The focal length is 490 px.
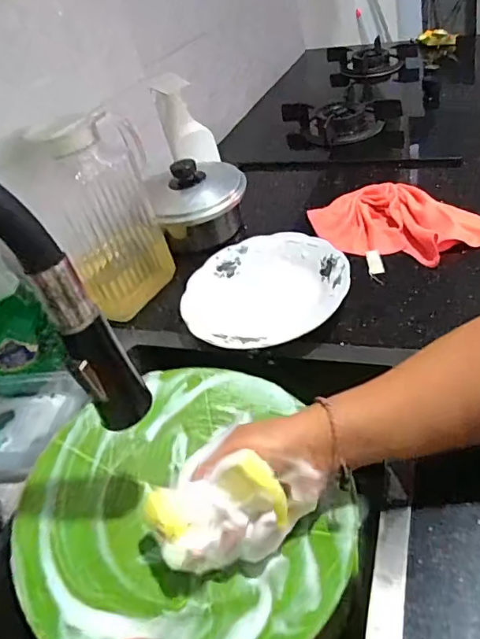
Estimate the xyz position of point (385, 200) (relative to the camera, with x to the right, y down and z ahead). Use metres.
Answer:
(0.231, -0.190, 0.717)

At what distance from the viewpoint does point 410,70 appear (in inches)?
47.68

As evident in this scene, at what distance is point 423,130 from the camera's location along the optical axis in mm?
1091

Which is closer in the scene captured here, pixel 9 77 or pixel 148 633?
pixel 148 633

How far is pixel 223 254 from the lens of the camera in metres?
0.70

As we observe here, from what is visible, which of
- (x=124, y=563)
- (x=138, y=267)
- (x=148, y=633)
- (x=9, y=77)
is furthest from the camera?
(x=138, y=267)

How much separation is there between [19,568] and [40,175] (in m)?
0.38

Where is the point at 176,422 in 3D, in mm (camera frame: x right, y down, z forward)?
(-50, 83, 496)

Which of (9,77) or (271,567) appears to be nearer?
(271,567)

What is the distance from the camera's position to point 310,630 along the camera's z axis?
1.206ft

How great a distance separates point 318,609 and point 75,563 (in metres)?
0.16

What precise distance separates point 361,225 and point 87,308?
18.97 inches

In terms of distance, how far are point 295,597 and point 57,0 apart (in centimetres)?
67.5

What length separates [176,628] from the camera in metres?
0.38

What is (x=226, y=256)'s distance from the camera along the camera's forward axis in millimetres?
695

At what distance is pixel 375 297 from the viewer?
60.7 centimetres

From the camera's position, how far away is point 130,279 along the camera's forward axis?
69.5 cm

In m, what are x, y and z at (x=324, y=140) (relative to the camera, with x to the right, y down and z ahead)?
(0.177, -0.378, 0.945)

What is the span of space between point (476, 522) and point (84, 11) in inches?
28.85

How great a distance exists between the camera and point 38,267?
299 millimetres

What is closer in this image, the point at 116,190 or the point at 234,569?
the point at 234,569

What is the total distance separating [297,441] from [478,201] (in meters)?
0.56

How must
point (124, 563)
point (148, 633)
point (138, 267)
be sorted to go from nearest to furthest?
point (148, 633), point (124, 563), point (138, 267)
